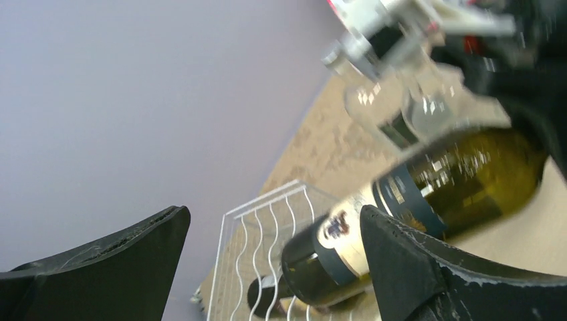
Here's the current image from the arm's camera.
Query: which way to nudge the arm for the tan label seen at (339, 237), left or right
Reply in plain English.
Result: The lateral correction needed for the tan label seen at (339, 237) is to the right.
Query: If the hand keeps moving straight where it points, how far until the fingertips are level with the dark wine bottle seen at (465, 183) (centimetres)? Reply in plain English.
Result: The approach depth from the fingertips to the dark wine bottle seen at (465, 183) is about 3.5 centimetres.
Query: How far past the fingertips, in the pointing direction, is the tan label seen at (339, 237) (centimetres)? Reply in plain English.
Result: To be level with the tan label seen at (339, 237), the gripper must still advance 3.0 centimetres.
